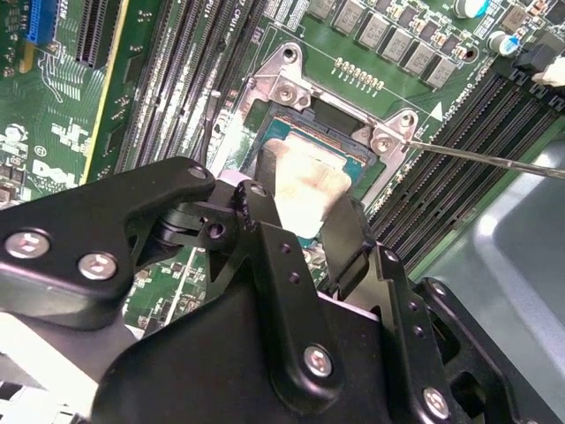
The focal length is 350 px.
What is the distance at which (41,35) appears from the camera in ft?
0.41

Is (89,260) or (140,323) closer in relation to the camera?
(89,260)

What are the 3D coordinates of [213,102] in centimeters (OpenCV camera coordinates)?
(-2.8, -4.5, 14.5)

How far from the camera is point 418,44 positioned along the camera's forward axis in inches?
5.04

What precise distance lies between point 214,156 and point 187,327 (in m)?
0.10

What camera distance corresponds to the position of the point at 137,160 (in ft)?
0.52

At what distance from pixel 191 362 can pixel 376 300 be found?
6.1 centimetres

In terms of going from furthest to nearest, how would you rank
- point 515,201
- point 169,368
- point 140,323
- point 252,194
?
1. point 140,323
2. point 515,201
3. point 252,194
4. point 169,368

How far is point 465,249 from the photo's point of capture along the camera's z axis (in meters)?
0.18

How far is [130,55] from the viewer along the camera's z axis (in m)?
0.12

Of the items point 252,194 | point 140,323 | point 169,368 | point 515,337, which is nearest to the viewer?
point 169,368

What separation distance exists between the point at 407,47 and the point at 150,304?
0.19 metres

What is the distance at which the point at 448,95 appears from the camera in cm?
14.3

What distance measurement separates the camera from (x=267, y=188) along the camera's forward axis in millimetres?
127

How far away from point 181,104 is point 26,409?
22.1 cm

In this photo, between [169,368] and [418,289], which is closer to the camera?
[169,368]

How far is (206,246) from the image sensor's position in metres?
0.11

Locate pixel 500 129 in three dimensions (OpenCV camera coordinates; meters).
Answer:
(0.094, -0.034, 0.148)

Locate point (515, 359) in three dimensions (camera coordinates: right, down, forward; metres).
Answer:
(0.090, 0.058, 0.133)

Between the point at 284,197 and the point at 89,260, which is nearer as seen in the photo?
the point at 89,260

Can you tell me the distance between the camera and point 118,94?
0.402 feet

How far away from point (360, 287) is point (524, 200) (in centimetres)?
10.2

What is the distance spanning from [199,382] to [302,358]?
0.02m
